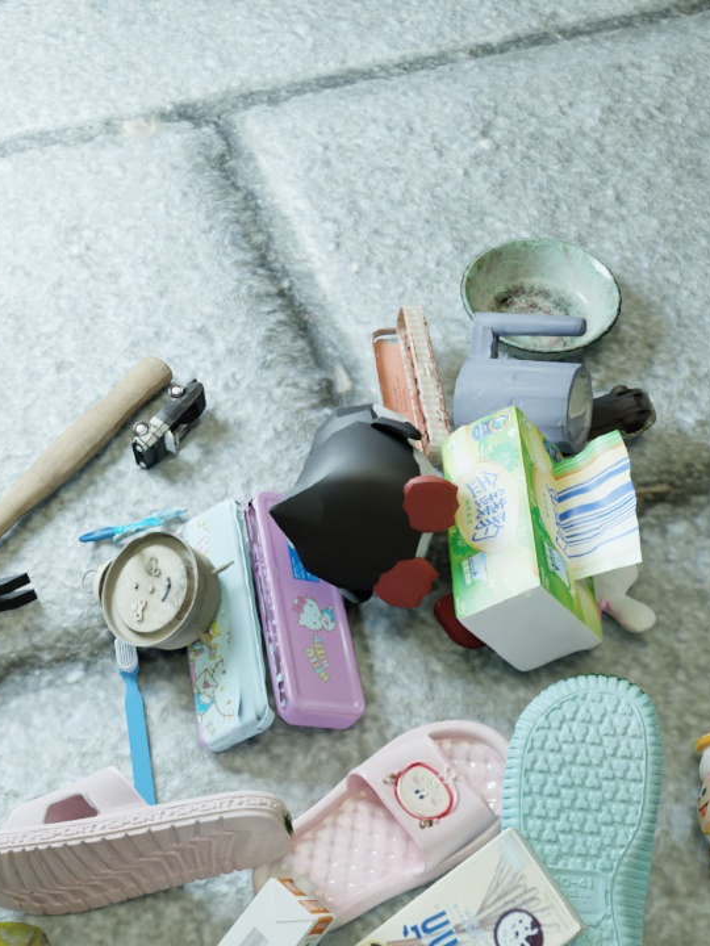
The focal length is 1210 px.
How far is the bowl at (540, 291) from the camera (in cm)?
119.8
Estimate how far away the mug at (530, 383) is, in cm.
107.4
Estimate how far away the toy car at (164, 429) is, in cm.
110.3
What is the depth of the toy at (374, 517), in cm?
100.2
